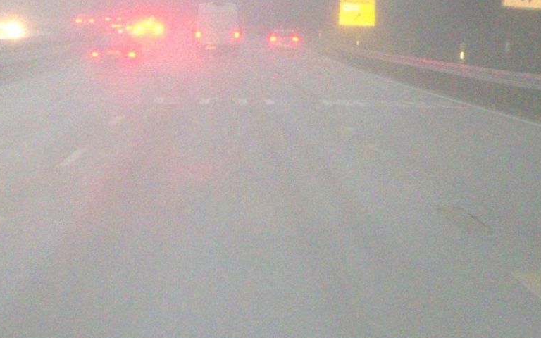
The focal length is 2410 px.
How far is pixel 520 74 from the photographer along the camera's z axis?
61847 mm

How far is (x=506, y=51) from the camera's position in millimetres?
61874

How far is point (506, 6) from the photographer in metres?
61.7

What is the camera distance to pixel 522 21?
61683 millimetres

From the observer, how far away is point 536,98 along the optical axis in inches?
2433
